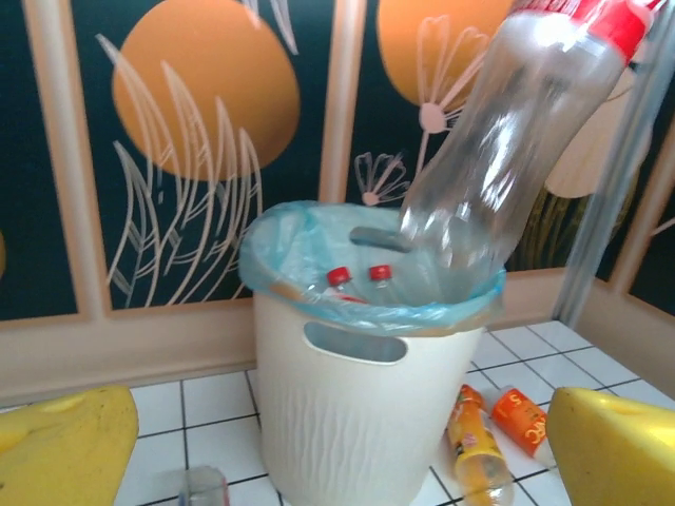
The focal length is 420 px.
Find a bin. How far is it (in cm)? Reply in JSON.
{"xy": [357, 390], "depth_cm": 36.7}
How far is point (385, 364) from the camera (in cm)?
35.1
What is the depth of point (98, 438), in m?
0.08
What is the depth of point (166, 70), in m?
0.51
